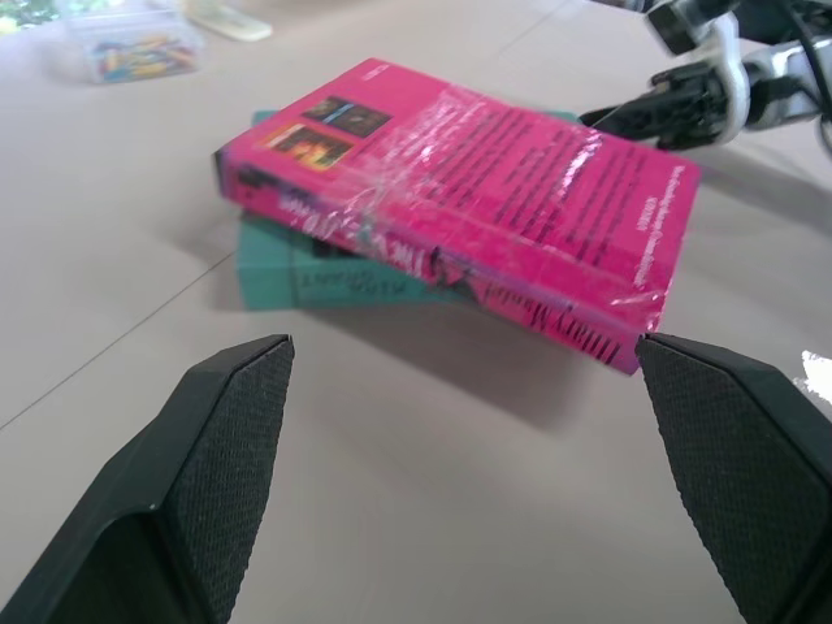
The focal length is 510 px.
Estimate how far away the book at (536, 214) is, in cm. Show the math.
Real size ≈ 22.1 cm
Edges: (286, 108), (672, 273)
Apparent size = √((672 − 286)² + (273 − 108)²) = 420 px
Distance = focal length × real size ÷ apparent size = 510 × 22.1 ÷ 420 = 26.8 cm
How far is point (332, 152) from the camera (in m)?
0.265
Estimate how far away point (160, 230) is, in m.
0.291
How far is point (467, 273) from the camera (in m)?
0.223
